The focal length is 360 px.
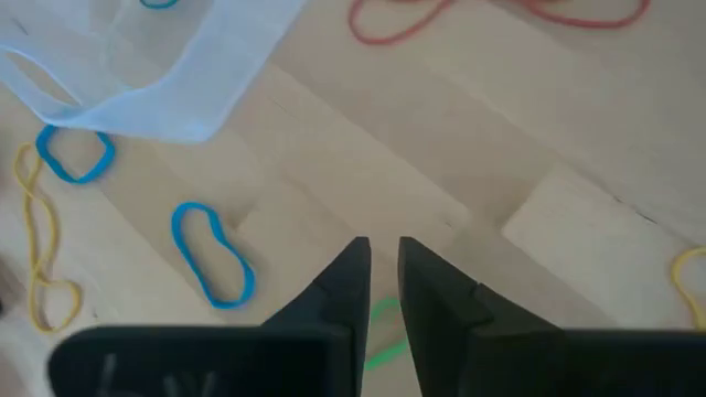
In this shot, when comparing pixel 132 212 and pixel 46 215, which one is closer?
pixel 132 212

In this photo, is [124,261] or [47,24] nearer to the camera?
[124,261]

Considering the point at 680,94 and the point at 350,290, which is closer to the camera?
the point at 350,290

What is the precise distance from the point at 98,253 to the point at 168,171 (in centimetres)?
7.7

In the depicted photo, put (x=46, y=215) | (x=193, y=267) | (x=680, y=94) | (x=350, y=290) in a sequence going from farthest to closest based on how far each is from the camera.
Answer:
1. (x=46, y=215)
2. (x=193, y=267)
3. (x=680, y=94)
4. (x=350, y=290)

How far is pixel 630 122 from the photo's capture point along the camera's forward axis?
0.165 meters

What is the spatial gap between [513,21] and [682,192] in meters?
0.112

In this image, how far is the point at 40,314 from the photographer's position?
0.250 meters

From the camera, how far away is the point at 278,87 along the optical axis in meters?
0.216

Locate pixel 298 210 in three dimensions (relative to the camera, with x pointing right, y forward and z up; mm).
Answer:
(-31, 205, -7)

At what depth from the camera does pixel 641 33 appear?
0.167 metres

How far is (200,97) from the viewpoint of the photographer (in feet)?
0.632

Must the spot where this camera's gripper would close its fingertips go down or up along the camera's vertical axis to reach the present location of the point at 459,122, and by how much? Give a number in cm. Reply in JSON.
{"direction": "up", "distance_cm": 5.7}

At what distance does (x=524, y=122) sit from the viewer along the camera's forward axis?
177mm

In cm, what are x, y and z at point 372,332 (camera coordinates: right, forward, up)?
(1.1, 18.8, -7.1)

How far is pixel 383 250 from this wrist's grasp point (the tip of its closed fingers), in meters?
0.082

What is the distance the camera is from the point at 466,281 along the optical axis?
7.5cm

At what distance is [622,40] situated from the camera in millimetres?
169

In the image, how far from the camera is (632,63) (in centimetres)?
16.7

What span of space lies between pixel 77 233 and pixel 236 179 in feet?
0.427

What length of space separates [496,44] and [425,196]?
87 millimetres

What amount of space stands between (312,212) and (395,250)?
0.168 ft

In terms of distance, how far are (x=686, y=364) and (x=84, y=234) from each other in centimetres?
30.4

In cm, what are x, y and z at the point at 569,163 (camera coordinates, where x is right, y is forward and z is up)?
(10.4, 17.1, 1.6)

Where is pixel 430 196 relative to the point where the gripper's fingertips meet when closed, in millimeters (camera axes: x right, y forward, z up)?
(30, 77, 19)

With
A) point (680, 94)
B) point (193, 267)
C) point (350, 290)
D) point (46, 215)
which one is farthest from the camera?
point (46, 215)

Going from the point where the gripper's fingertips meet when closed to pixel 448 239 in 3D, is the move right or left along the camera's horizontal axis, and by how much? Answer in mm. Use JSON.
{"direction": "right", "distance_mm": 38}
